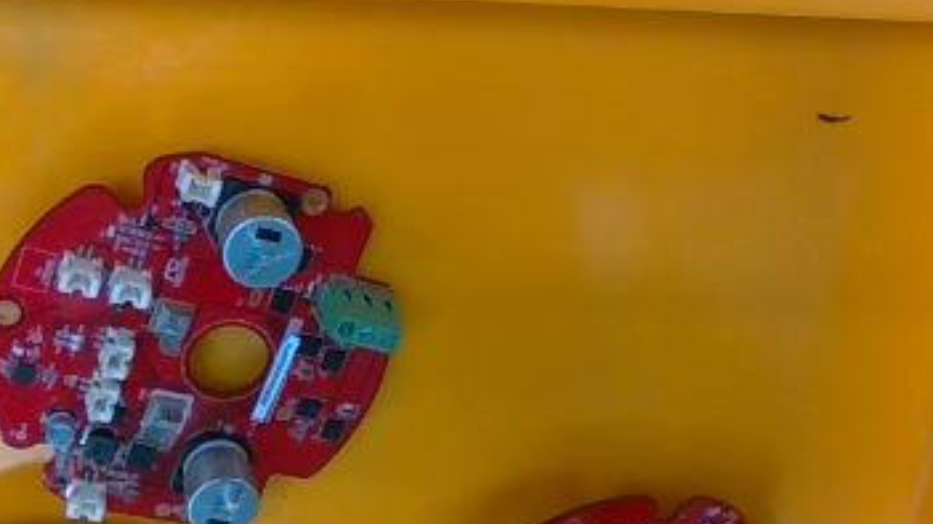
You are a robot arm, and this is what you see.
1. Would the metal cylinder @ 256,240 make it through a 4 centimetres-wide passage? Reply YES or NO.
YES
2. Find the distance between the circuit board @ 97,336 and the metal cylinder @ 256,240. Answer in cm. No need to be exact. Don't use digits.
five centimetres
